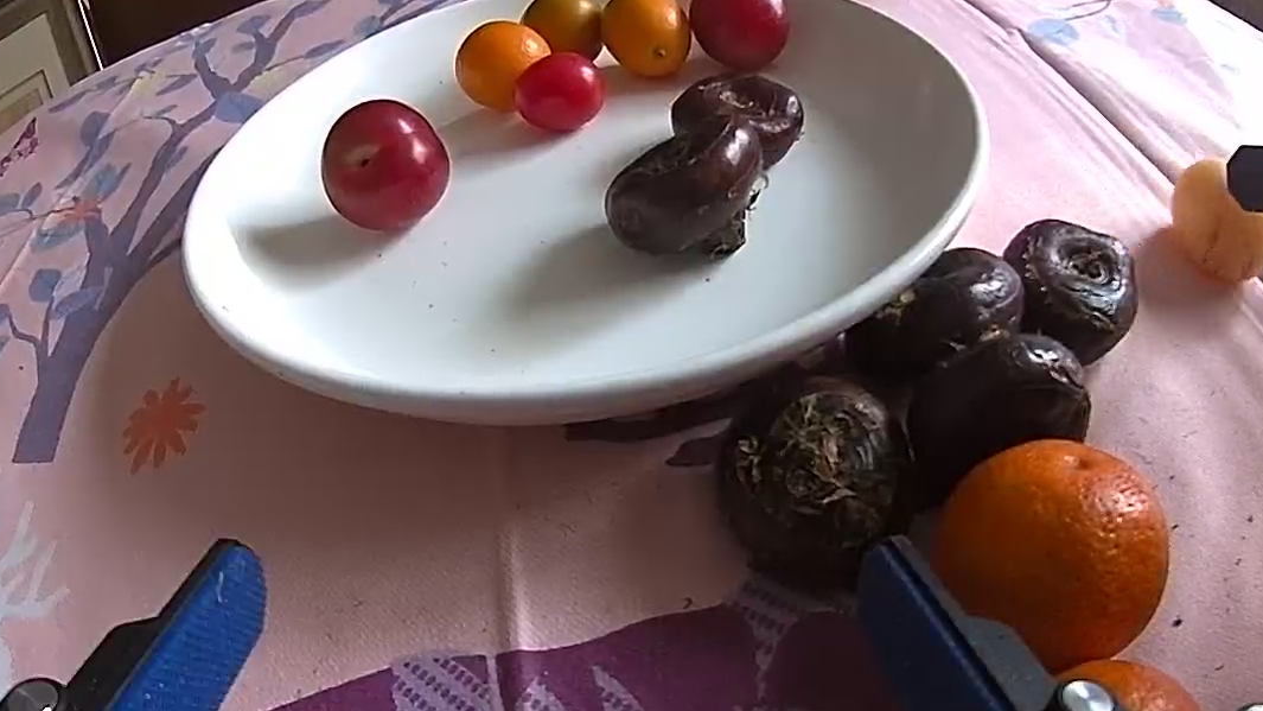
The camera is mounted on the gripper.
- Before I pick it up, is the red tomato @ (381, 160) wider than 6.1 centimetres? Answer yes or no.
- no
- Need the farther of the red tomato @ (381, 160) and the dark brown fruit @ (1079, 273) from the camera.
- the red tomato
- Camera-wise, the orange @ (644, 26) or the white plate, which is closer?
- the white plate
